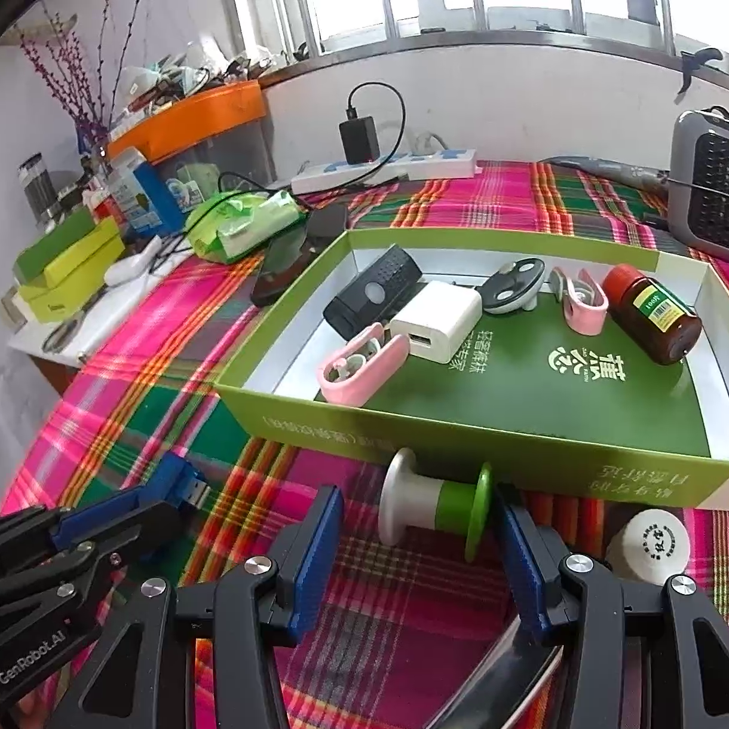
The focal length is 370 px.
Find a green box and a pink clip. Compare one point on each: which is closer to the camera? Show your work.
Green box: at (292, 352), depth ≈ 18.7 cm
Pink clip: at (355, 370), depth ≈ 16.6 cm
Comparison: 16.6 < 18.7
Closer to the camera: pink clip
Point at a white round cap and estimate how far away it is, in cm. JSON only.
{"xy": [651, 548], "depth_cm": 9.0}
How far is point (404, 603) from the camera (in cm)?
10.8
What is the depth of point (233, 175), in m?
0.46
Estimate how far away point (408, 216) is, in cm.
30.3
